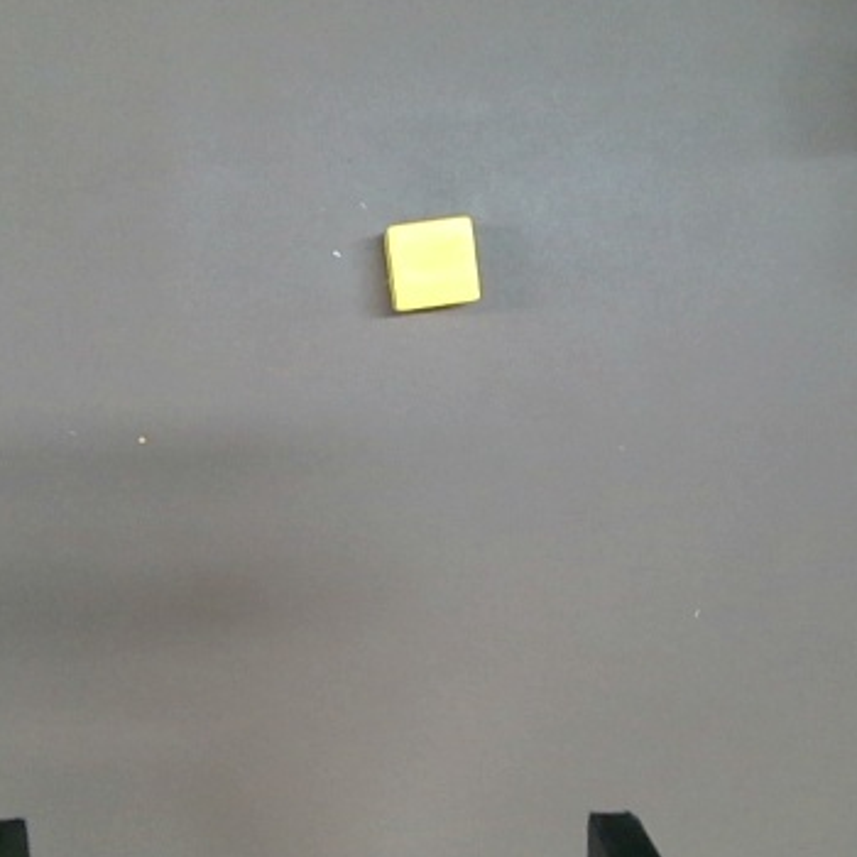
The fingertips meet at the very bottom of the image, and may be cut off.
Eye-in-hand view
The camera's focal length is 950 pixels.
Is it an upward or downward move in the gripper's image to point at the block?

up

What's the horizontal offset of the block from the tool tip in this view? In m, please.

right 0.048

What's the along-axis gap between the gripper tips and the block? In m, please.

0.413

